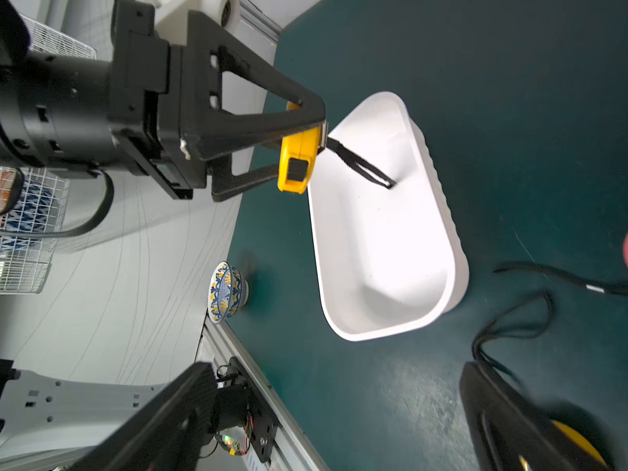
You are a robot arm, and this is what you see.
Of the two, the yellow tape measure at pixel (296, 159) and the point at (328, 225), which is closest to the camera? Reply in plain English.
Looking at the yellow tape measure at pixel (296, 159) and the point at (328, 225), the camera sits closer to the yellow tape measure at pixel (296, 159).
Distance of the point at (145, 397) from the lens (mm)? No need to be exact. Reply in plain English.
Seen from the camera, the point at (145, 397) lies at a depth of 373 millimeters.
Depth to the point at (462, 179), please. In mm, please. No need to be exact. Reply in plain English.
From the lens, the point at (462, 179) is about 275 millimeters away.
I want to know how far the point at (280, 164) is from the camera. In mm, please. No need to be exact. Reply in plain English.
The camera is separated from the point at (280, 164) by 176 millimeters.
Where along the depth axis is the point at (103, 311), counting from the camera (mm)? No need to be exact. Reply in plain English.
Seen from the camera, the point at (103, 311) lies at a depth of 620 millimeters.
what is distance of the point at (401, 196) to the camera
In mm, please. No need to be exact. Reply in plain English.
As far as I can tell, the point at (401, 196) is 327 millimeters from the camera.
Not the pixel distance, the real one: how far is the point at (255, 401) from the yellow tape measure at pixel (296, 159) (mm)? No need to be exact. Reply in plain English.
As the crow flies, the point at (255, 401) to the yellow tape measure at pixel (296, 159) is 452 millimeters.
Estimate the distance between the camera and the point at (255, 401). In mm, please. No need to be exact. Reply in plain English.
In camera coordinates, the point at (255, 401) has a depth of 477 millimeters.
